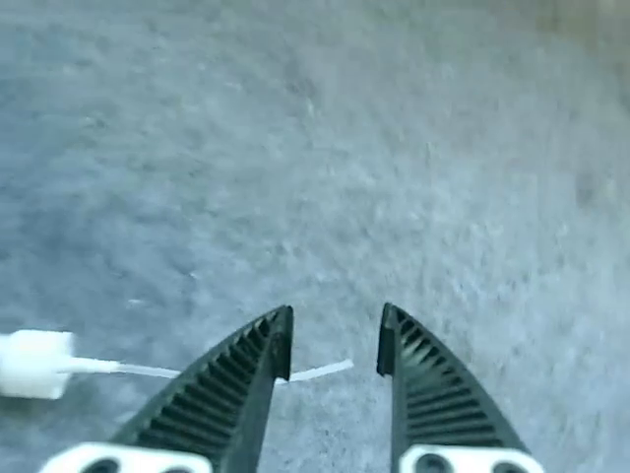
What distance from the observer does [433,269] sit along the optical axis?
0.230 meters

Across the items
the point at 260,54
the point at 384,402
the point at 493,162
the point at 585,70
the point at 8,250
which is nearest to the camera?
the point at 8,250

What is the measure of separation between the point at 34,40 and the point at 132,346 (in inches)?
5.88

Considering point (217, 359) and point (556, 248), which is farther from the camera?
point (556, 248)

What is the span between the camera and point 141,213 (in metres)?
0.193

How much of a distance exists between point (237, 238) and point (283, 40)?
12.3 cm

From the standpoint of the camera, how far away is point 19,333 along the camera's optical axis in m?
0.153

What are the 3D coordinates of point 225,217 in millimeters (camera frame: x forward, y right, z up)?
(204, -46, 9)

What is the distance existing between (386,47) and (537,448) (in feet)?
0.773

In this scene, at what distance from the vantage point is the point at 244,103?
0.229 meters

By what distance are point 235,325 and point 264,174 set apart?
7.5cm

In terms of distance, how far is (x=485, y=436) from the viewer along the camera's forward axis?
0.082 m

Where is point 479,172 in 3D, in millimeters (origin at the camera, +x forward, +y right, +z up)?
(263, 91, 38)

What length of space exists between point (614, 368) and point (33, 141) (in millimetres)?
311

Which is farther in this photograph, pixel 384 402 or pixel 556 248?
pixel 556 248

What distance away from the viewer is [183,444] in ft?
0.259

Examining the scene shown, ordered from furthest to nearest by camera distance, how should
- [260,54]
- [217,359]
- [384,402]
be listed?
[260,54] > [384,402] > [217,359]

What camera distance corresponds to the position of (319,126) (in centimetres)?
23.8

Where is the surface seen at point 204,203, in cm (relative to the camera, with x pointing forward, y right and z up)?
(20.3, -5.6, 1.5)

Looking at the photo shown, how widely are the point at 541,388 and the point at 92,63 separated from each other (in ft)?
0.891

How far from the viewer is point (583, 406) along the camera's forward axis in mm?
230

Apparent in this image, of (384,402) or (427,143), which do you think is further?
(427,143)

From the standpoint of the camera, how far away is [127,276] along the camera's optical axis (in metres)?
0.183
